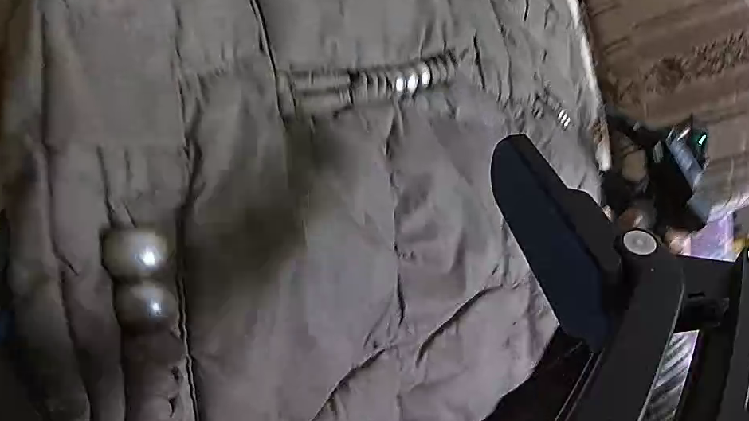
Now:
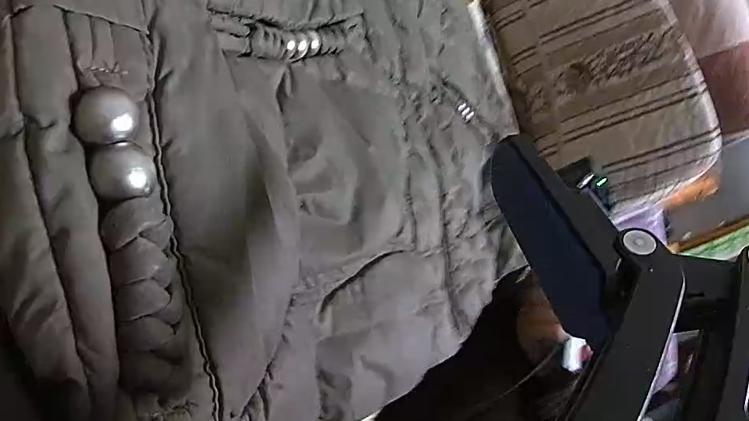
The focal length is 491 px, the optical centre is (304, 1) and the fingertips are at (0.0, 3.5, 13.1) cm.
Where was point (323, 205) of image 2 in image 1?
[429, 254]
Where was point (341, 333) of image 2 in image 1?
[432, 378]
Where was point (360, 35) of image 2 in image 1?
[471, 60]
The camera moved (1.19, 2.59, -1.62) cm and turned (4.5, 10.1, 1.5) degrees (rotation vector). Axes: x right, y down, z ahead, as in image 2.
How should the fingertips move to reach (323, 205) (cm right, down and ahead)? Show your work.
Match in image 1: (429, 254)
Lens distortion: too large to triangulate
Estimated depth ≈ 16.6 cm
Right of the camera ≈ 0.7 cm
Down from the camera ≈ 7.4 cm
Offset = (right, down, depth) − fingertips = (0.7, 7.4, 16.6) − (0.0, 3.5, 13.1) = (0.7, 3.9, 3.5) cm
Would the fingertips close on that exact spot? no
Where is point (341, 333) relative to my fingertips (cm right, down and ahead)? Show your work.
Match in image 1: (432, 378)
Lens distortion: too large to triangulate
Estimated depth ≈ 14.0 cm
Right of the camera ≈ 1.3 cm
Down from the camera ≈ 11.4 cm
Offset = (right, down, depth) − fingertips = (1.3, 11.4, 14.0) − (0.0, 3.5, 13.1) = (1.3, 7.9, 0.9) cm
Would the fingertips close on that exact spot? no
